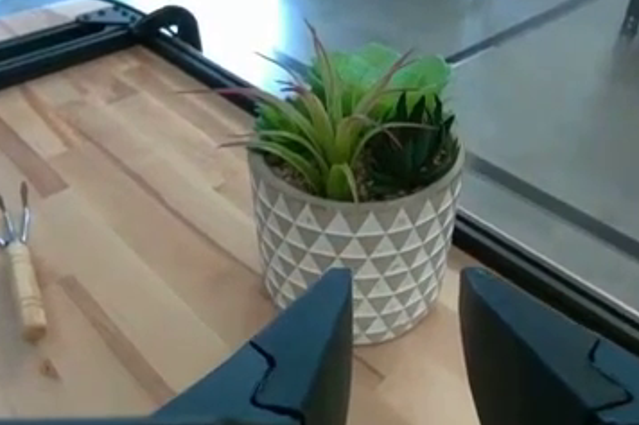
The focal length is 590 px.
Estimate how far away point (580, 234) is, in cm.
174.8
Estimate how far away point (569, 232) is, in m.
1.752
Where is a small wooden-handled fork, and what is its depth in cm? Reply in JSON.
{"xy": [15, 241], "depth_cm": 43.4}
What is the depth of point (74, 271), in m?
0.425
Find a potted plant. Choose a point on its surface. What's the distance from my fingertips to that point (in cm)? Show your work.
Where the fingertips would meet: at (417, 296), depth ≈ 10.9 cm
Potted plant: at (354, 142), depth ≈ 30.3 cm
Forward = object depth − fingertip depth = 30.3 − 10.9 = 19.4 cm
Right of the fingertips ≈ -1.4 cm
Down from the fingertips ≈ -4.7 cm
Total distance = √(forward² + right² + down²) = √(19.4² + (-1.4)² + (-4.7)²) = 20.0 cm
